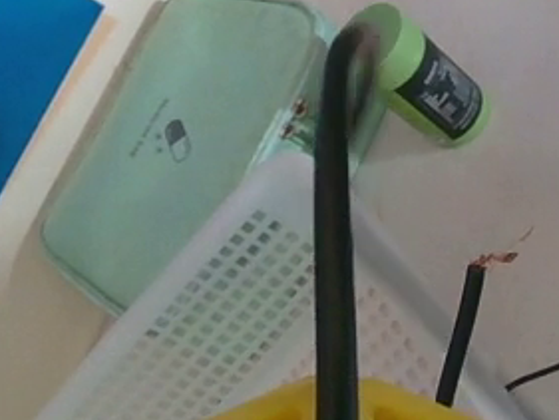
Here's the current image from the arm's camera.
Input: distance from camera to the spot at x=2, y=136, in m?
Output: 0.638
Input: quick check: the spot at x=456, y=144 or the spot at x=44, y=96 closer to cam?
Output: spot at x=456, y=144
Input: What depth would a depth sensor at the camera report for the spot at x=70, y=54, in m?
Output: 0.653
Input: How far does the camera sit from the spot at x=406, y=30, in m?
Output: 0.443
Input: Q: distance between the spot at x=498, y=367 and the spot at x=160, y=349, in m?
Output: 0.212
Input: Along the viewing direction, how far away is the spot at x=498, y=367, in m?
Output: 0.441
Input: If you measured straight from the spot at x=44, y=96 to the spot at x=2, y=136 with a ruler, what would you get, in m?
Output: 0.046
